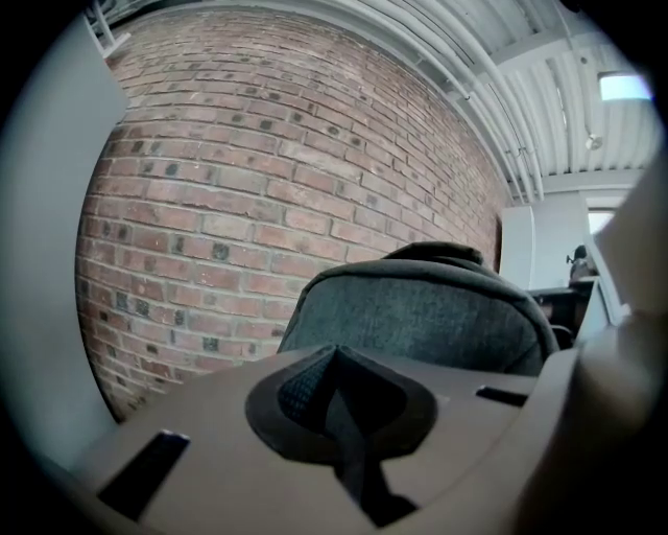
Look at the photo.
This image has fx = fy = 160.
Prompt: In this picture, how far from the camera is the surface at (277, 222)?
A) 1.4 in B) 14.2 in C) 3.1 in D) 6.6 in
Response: B

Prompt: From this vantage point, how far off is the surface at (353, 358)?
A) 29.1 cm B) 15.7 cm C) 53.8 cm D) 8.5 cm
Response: D

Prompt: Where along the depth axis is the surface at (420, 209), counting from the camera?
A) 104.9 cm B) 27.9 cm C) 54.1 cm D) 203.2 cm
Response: C

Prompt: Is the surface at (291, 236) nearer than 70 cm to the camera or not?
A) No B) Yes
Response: B

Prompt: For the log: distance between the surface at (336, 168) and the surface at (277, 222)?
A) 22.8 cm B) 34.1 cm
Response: A

